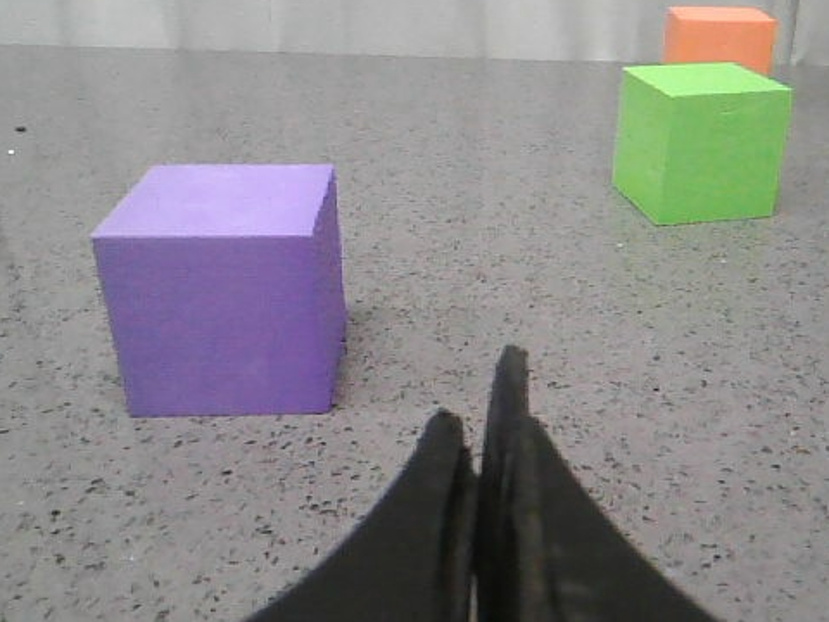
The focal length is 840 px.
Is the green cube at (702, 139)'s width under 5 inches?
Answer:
Yes.
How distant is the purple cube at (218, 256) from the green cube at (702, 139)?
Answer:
Estimated: 9.2 inches.
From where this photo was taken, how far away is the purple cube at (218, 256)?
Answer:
9.2 inches or so.
